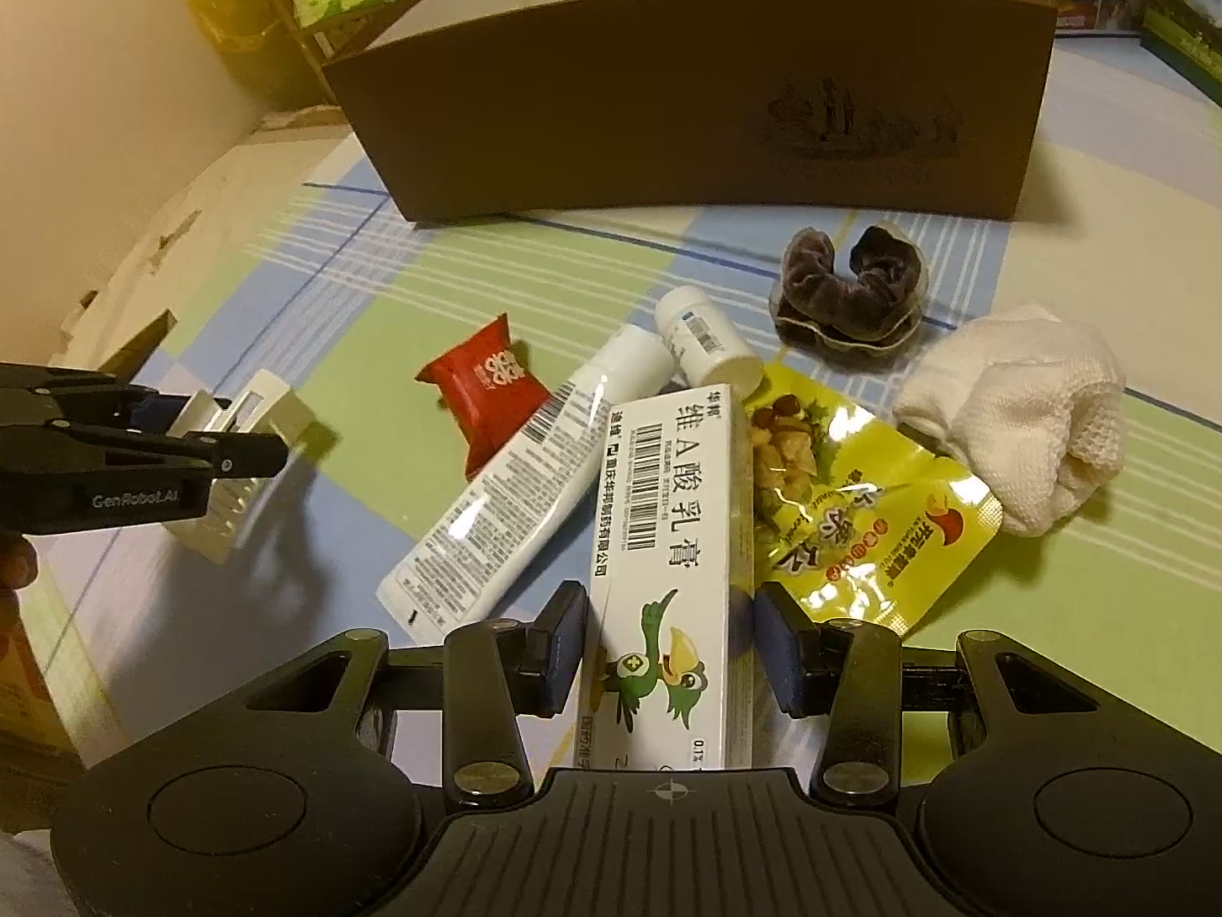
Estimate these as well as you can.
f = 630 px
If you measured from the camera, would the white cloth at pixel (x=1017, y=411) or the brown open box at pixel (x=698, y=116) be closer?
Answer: That would be the white cloth.
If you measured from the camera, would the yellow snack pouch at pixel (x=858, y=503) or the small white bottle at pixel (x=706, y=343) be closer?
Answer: That would be the yellow snack pouch.
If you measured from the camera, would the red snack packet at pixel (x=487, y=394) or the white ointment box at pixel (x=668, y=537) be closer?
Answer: That would be the white ointment box.
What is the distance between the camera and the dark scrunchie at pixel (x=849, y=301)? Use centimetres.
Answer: Around 21.9 centimetres.
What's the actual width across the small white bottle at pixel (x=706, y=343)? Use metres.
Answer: About 0.025 metres across.
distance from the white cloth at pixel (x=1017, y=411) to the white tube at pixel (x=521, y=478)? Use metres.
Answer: Straight line: 0.164 metres.
